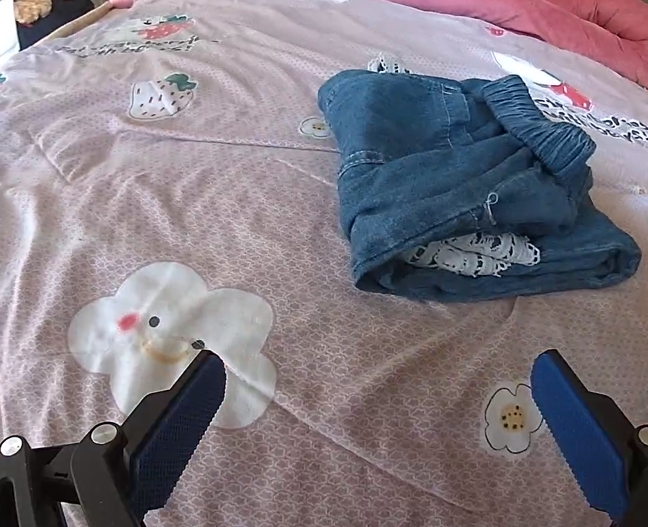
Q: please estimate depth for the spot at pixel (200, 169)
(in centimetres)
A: Approximately 22.7 centimetres.
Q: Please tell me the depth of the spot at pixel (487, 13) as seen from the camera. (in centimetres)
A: Approximately 60.0 centimetres.
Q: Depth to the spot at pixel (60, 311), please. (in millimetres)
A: Approximately 150 millimetres.
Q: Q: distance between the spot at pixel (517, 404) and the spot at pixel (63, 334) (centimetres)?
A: Approximately 20.5 centimetres.
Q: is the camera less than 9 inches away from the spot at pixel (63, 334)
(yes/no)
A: Yes.
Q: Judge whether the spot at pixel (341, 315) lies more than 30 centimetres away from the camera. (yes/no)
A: No.
